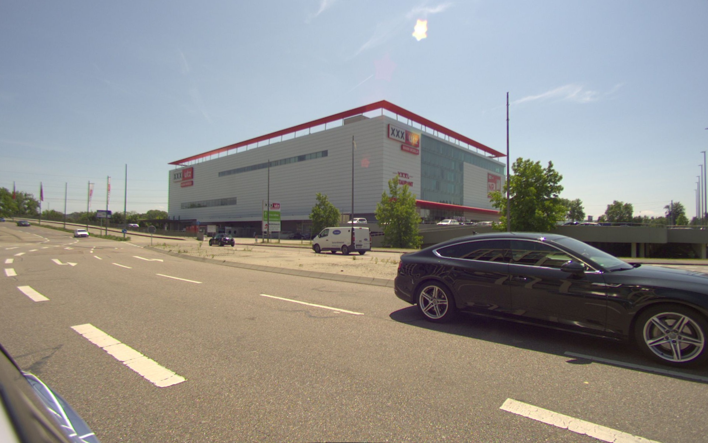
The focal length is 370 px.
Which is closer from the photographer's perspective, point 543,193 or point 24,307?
point 24,307

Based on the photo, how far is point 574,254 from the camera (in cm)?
461

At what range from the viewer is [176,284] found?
9.99 m

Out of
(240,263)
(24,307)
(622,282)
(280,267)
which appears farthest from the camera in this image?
(240,263)

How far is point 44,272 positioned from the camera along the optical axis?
12.6 m

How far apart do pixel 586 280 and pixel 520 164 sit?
2958 cm

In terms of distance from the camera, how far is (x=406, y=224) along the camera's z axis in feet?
132

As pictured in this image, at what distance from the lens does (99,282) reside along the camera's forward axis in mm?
10308

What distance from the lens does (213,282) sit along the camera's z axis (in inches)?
407

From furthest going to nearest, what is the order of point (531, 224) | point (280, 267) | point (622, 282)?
1. point (531, 224)
2. point (280, 267)
3. point (622, 282)

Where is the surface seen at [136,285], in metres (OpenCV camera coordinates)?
(-5.58, 1.67, 9.70)

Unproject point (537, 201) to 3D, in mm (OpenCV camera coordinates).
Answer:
(15063, -1482, 29290)

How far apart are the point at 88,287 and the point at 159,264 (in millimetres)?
6757

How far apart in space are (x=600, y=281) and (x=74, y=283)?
39.6 ft

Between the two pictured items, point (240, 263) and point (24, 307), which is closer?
point (24, 307)

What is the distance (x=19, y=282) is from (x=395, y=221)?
111 feet

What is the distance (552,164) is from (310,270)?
25729 millimetres

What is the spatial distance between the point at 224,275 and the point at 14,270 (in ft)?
27.7

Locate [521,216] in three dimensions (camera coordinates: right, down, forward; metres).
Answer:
(14.57, -0.27, 30.98)

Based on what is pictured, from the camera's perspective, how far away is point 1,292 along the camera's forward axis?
872cm

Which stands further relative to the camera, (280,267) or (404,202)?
(404,202)

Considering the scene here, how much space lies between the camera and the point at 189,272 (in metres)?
12.8

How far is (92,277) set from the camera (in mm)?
11346
